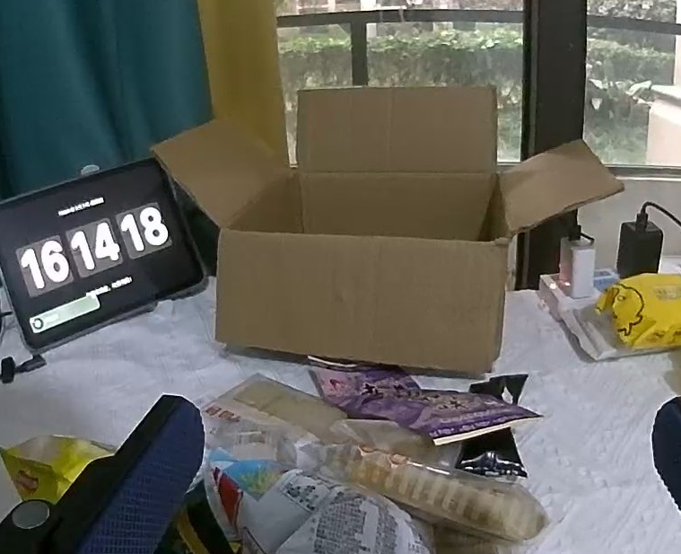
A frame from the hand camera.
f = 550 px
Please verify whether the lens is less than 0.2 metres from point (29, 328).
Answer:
no
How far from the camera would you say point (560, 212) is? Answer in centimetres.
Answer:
Depth: 45.6 centimetres.
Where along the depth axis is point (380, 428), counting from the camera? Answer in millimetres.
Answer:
Close to 359 millimetres.
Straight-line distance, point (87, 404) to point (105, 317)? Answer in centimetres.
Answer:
Just about 15.3 centimetres.
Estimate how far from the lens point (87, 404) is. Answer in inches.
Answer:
Estimated at 19.0 inches.
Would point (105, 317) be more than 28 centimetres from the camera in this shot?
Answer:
yes
